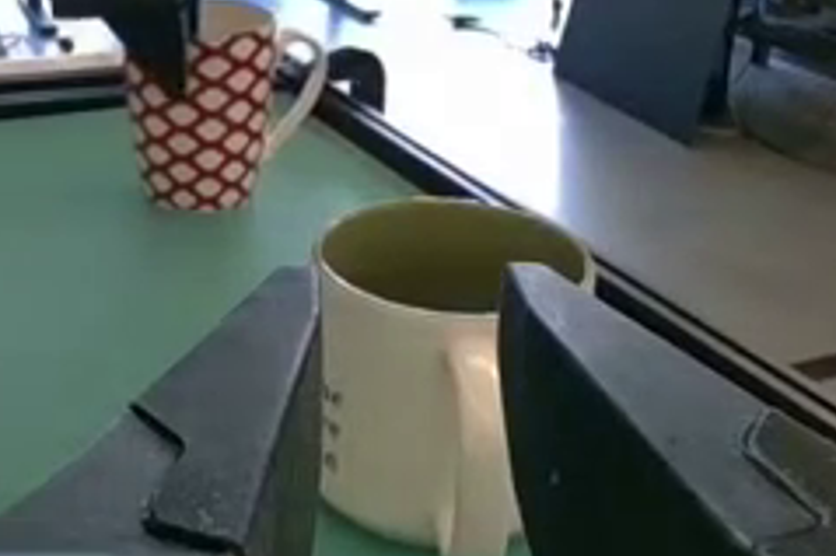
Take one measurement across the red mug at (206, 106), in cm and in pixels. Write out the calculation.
Actual span: about 11.9 cm
Edges: (148, 190), (271, 15)
Span in pixels = sqrt((271 - 148)^2 + (190 - 15)^2) = 214 px
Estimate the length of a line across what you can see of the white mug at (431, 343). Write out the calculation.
Actual span: about 12.0 cm
Edges: (376, 530), (472, 205)
Span in pixels = sqrt((472 - 376)^2 + (530 - 205)^2) = 339 px
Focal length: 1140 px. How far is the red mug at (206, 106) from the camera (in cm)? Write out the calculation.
Depth = focal length * actual span / span in pixels = 1140 * 11.9 / 214 = 63.4 cm
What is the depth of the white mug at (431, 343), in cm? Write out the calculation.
Depth = focal length * actual span / span in pixels = 1140 * 12.0 / 339 = 40.4 cm
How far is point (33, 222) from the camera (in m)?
0.596
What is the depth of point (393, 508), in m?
0.371
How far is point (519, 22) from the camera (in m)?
4.109
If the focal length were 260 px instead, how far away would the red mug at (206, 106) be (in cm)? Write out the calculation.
Depth = focal length * actual span / span in pixels = 260 * 11.9 / 214 = 14.5 cm
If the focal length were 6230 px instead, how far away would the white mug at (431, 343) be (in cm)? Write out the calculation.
Depth = focal length * actual span / span in pixels = 6230 * 12.0 / 339 = 220.5 cm
